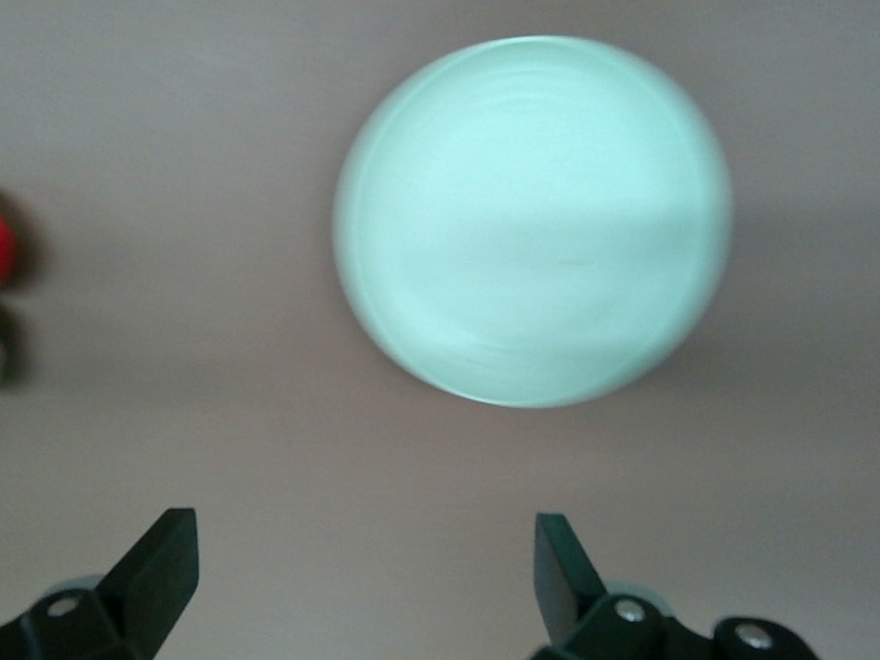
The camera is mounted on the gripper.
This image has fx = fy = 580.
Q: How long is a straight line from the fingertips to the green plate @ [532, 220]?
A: about 25.3 cm
